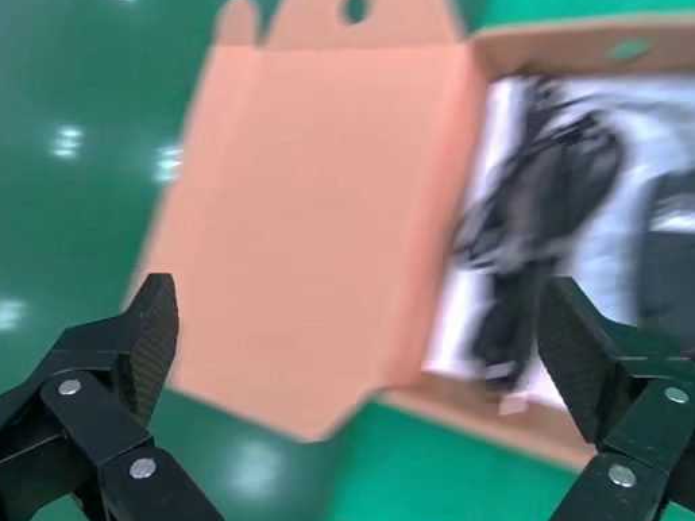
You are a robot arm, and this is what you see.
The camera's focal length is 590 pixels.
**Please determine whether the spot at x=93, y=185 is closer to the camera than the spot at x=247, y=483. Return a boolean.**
False

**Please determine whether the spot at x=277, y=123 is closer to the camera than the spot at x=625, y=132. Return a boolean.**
False

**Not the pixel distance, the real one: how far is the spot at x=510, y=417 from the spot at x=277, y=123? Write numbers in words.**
Thirty centimetres.

